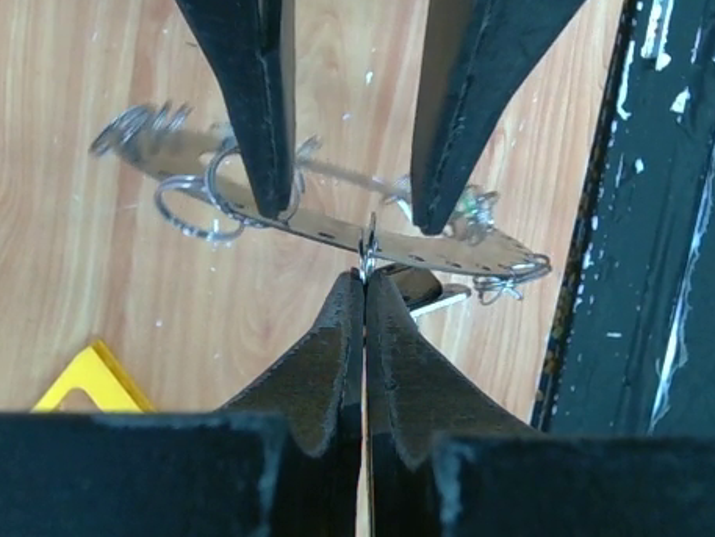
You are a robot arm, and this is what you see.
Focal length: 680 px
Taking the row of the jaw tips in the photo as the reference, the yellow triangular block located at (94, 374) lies below it.
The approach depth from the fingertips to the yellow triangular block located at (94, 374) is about 9.2 cm.
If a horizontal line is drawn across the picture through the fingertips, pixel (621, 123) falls above it.
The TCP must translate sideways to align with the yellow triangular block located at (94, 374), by 16.3 cm left.
